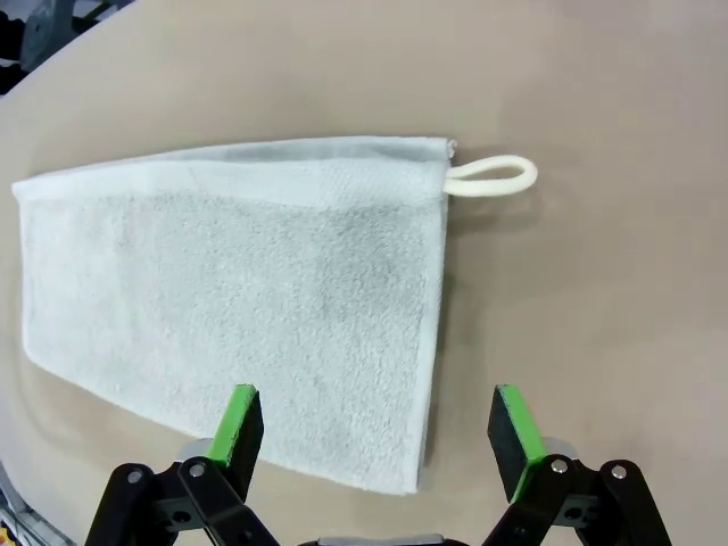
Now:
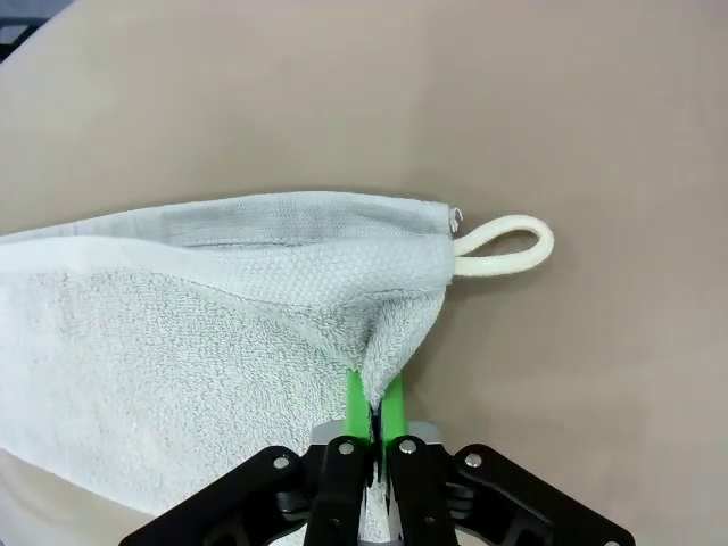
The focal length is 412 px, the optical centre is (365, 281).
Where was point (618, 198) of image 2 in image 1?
[594, 161]
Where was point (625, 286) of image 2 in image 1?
[599, 237]
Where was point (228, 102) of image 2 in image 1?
[291, 66]
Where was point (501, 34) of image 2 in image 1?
[504, 28]
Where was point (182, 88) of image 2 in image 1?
[256, 52]
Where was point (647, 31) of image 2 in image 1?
[628, 30]
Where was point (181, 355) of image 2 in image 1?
[220, 264]
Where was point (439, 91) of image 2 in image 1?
[453, 68]
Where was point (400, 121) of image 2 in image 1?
[421, 88]
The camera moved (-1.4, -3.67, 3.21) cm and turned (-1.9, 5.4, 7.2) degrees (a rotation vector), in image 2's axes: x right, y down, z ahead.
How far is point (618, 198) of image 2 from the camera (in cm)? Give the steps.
Match in image 1: (594, 161)
Lens distortion: too large to triangulate
Depth by eye ~ 12.3 cm
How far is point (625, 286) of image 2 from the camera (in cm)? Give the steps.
Match in image 1: (599, 237)
Lens distortion: too large to triangulate
Depth by eye ~ 13.0 cm
